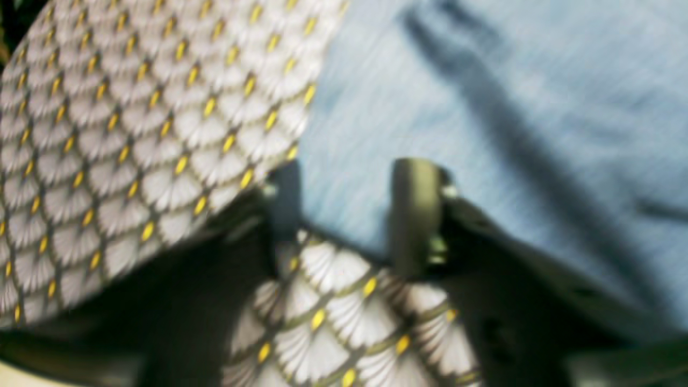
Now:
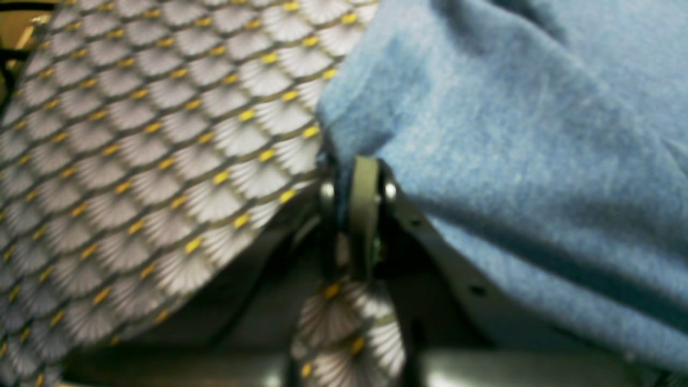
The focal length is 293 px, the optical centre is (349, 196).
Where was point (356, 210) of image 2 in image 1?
moved
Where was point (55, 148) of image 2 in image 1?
out of view
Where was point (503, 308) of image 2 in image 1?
on the gripper
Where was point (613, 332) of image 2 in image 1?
out of view
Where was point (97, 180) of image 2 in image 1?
out of view
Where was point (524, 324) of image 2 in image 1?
on the gripper
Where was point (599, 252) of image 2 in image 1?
out of view
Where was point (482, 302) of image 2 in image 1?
on the gripper
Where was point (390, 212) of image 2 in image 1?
on the gripper
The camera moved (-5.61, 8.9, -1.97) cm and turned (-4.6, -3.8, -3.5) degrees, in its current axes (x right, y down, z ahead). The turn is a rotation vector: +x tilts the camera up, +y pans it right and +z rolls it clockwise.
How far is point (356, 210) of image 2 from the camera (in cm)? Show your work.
In image 1: it moved, so can't triangulate
Estimated depth ≈ 10.0 cm
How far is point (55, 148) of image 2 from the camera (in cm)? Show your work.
In image 1: out of view, so can't triangulate
Estimated depth ≈ 19.0 cm
